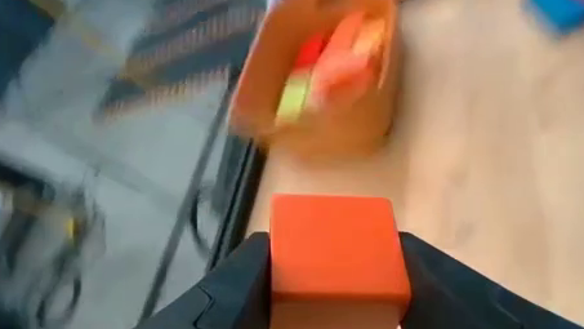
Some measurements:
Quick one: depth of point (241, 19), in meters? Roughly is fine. 2.72m or so.
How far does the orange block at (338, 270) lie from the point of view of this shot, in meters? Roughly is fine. I'd say 0.09m.
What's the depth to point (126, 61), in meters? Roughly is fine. About 3.38m from the camera.
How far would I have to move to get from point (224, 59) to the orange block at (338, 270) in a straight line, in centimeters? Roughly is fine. roughly 255cm
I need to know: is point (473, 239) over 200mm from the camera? Yes
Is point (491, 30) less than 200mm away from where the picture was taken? No
